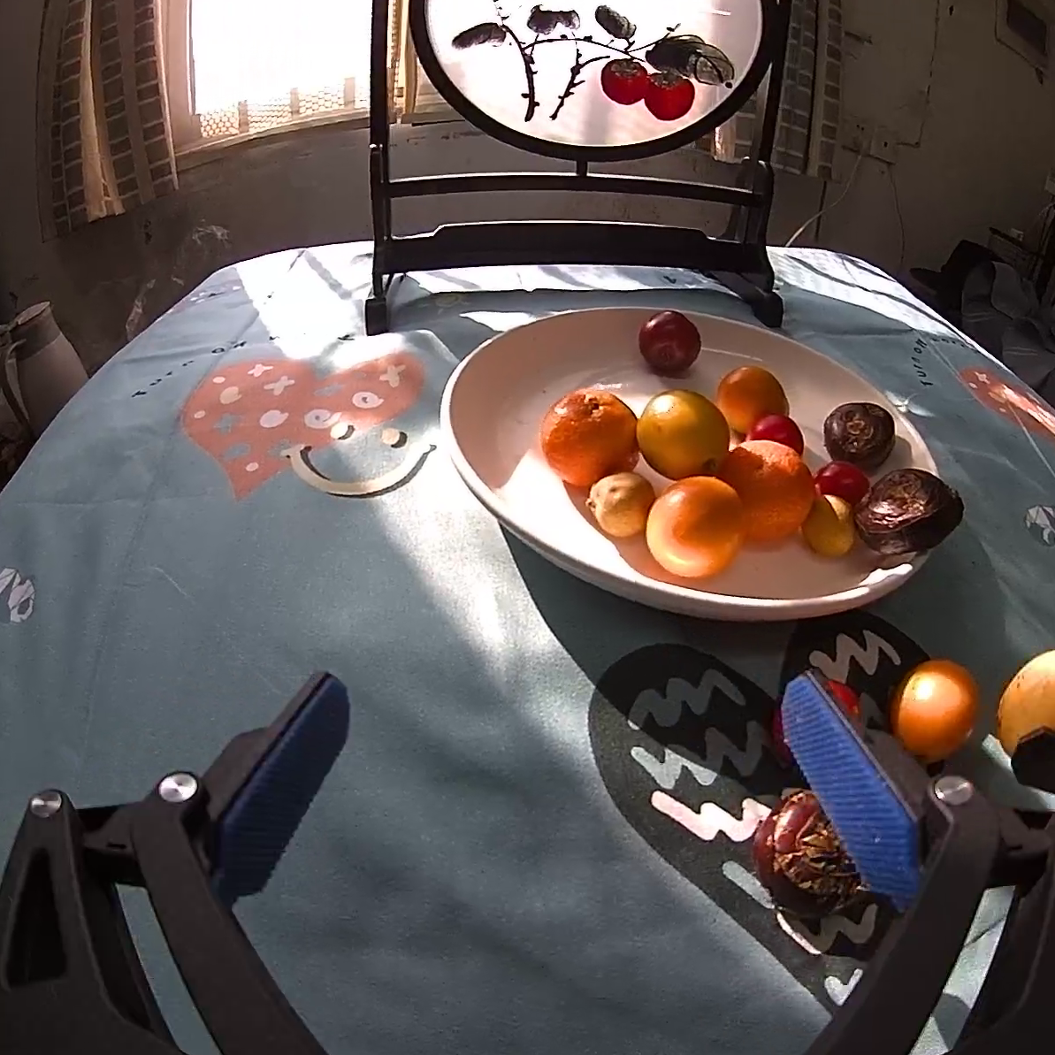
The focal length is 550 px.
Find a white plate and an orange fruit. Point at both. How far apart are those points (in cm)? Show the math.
White plate: at (498, 396), depth ≈ 28.7 cm
Orange fruit: at (591, 428), depth ≈ 22.7 cm
Difference across the image ≈ 5.5 cm
Depth difference = 28.7 - 22.7 = 6.0 cm
Total distance = √(difference across the image² + depth difference²) = √(5.5² + 6.0²) = 8.1 cm
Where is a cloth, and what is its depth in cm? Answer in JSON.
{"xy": [512, 903], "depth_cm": 12.8}
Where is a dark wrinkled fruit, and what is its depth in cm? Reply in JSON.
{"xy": [910, 508], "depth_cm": 18.3}
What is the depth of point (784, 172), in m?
0.809
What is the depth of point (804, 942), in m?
0.116
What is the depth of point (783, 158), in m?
0.786
